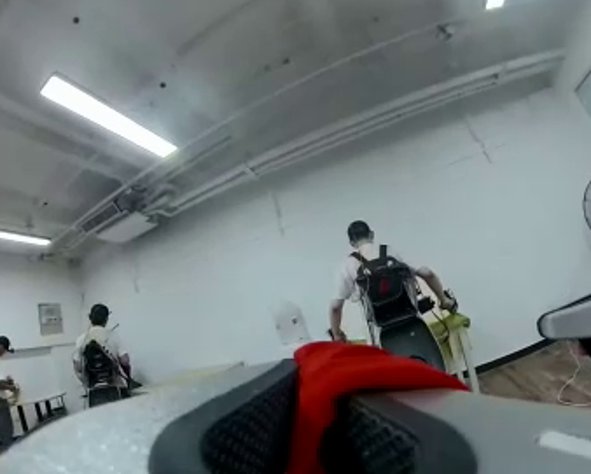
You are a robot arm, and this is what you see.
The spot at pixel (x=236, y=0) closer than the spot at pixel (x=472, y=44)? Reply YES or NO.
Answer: YES
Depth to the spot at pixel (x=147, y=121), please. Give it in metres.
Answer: The spot at pixel (x=147, y=121) appears at a camera distance of 2.90 metres.
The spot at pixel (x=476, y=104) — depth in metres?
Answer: The range from the camera to the spot at pixel (x=476, y=104) is 2.72 metres.
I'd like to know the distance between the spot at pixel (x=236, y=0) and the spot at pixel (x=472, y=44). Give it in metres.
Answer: Taking depth into account, the spot at pixel (x=236, y=0) and the spot at pixel (x=472, y=44) are 2.92 metres apart.
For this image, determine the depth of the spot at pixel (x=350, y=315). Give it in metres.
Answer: Along the camera's viewing axis, the spot at pixel (x=350, y=315) is 2.83 metres out.
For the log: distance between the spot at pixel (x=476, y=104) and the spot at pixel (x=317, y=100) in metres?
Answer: Measured in 3D, the distance from the spot at pixel (x=476, y=104) to the spot at pixel (x=317, y=100) is 2.10 metres.
